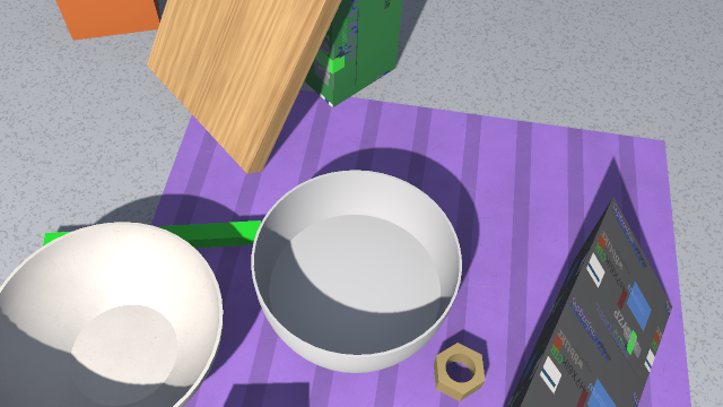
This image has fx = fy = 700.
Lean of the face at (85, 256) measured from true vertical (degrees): 29
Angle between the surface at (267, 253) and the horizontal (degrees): 80
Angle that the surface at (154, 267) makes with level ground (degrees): 50
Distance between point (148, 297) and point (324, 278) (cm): 10.5
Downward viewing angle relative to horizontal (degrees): 58
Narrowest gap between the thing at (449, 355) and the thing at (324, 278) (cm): 0.9
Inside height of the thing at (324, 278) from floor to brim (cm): 4.0
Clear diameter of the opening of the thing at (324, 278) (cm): 11.3
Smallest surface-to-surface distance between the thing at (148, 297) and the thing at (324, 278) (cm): 1.8
